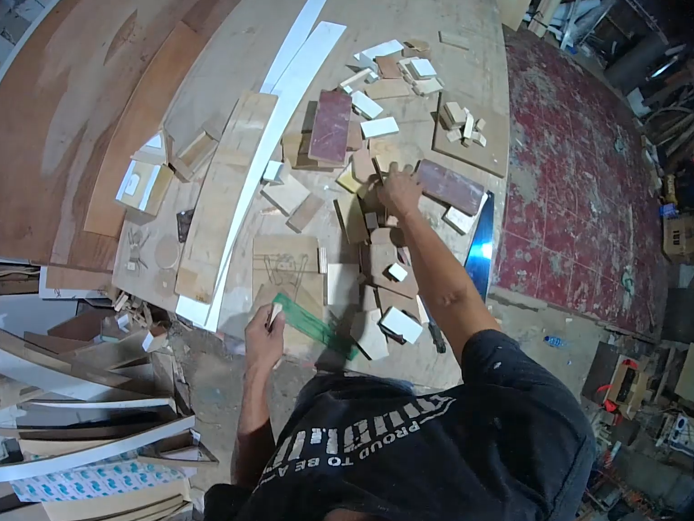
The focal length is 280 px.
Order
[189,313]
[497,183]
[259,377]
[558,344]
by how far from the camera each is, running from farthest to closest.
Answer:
1. [558,344]
2. [497,183]
3. [189,313]
4. [259,377]

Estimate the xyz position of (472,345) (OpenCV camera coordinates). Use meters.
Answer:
(0.153, 0.101, 0.303)

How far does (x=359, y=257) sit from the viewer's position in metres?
0.698

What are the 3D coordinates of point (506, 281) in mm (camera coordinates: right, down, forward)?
(876, 107, 1343)

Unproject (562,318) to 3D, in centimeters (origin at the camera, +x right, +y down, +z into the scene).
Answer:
(146.4, 36.9, 143.3)

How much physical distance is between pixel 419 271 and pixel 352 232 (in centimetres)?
28.2

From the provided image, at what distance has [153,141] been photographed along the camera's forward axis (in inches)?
23.30

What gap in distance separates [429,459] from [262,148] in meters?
0.745

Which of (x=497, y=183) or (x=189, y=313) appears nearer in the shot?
(x=189, y=313)

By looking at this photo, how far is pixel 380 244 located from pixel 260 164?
378 millimetres

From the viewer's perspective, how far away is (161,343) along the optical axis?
1.293m

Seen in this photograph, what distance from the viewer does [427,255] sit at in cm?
43.8

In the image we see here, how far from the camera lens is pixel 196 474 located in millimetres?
1264

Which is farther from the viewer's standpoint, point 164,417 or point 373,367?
point 164,417

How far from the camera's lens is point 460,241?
2.375 ft

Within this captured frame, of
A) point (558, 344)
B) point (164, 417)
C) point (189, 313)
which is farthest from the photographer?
point (558, 344)

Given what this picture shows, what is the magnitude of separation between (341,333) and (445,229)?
1.289 feet

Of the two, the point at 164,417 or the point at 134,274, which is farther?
the point at 164,417

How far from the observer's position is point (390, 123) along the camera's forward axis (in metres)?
0.711

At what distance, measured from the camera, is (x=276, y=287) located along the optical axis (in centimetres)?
68.7

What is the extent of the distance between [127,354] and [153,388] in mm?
266

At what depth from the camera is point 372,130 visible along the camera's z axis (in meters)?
0.707

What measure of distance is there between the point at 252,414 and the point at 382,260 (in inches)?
18.07
